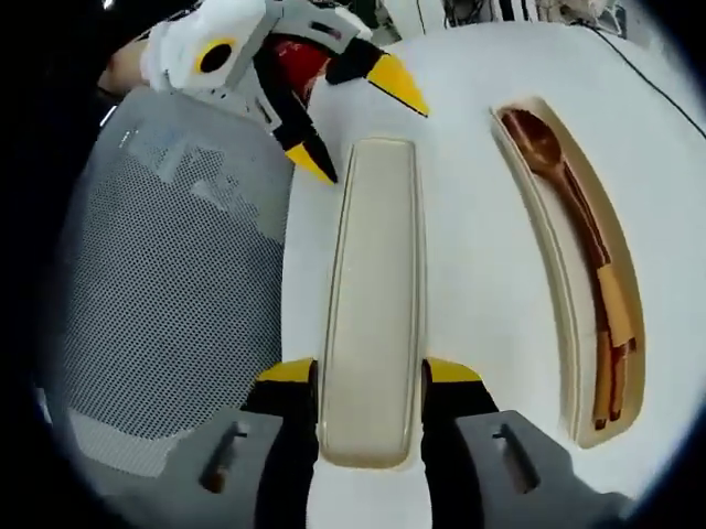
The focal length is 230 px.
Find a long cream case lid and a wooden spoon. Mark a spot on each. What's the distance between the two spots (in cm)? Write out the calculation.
Long cream case lid: at (373, 298), depth ≈ 13.2 cm
Wooden spoon: at (552, 165), depth ≈ 10.5 cm
Gap in the image plane ≈ 14.3 cm
Depth gap = 13.2 - 10.5 = 2.7 cm
Distance = sqrt(gap in the image plane^2 + depth gap^2) = sqrt(14.3^2 + 2.7^2) = 14.6 cm
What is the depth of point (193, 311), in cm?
16.0
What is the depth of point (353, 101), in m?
0.248
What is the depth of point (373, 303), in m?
0.131
